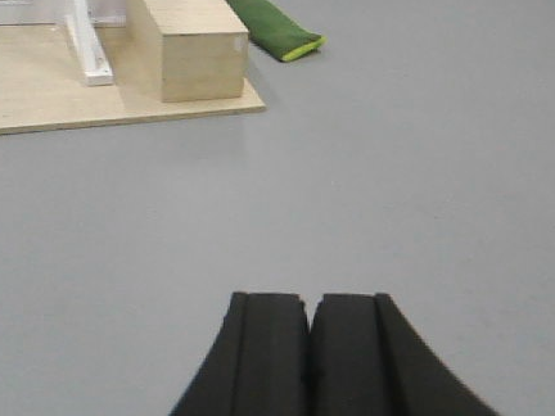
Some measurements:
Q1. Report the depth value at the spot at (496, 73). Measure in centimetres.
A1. About 237.7 centimetres.

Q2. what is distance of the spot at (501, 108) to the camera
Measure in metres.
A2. That's 2.155 metres.

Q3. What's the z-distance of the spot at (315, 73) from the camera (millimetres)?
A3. Roughly 2153 millimetres.

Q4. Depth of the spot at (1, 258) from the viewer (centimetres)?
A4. Somewhere near 130.2 centimetres.

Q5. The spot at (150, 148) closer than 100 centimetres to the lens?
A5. No.

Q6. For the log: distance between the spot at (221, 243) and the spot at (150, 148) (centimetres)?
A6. They're about 38.5 centimetres apart.

